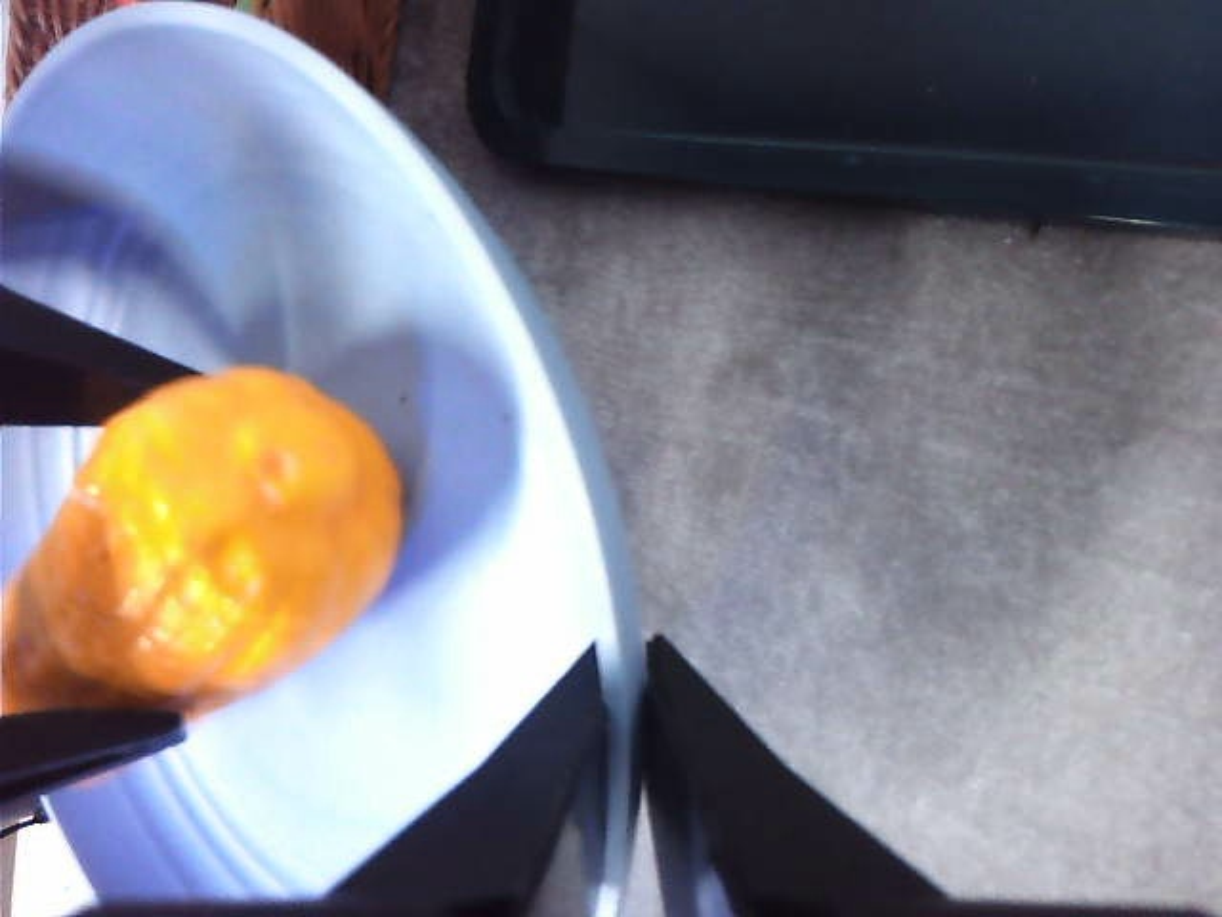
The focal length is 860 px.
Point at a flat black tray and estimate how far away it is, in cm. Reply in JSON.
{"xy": [860, 98], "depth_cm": 18.6}
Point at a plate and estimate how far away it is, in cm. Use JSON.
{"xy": [480, 633], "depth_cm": 13.7}
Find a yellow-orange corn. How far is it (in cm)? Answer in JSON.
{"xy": [212, 537], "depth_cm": 11.6}
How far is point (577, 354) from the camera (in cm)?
24.1
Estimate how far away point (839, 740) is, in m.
0.20
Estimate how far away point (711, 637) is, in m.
0.22
